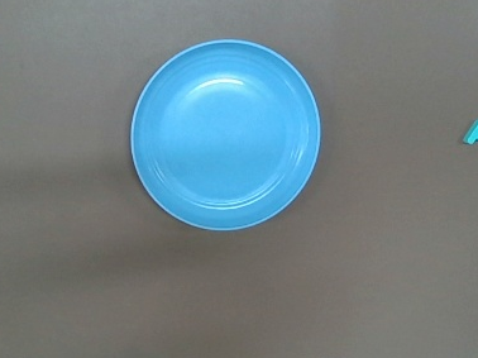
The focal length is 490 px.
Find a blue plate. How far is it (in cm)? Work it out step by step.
Pixel: (225, 123)
Edges: (225, 41), (225, 229)
Size in pixels = 229 - 41 = 188 px
Actual size ≈ 19.7 cm
Depth = focal length × actual size / size in pixels = 490 × 19.7 / 188 = 51.3 cm
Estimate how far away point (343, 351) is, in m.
0.620
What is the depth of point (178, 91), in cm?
50.3
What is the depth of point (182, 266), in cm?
55.8
